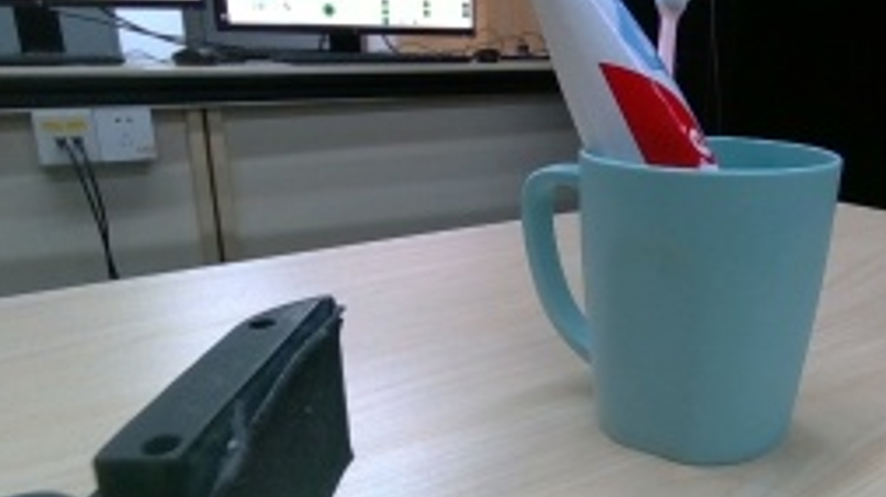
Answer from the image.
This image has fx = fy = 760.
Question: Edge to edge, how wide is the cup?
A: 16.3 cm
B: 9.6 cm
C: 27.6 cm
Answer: B: 9.6 cm

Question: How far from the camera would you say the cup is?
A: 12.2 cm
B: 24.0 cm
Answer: B: 24.0 cm

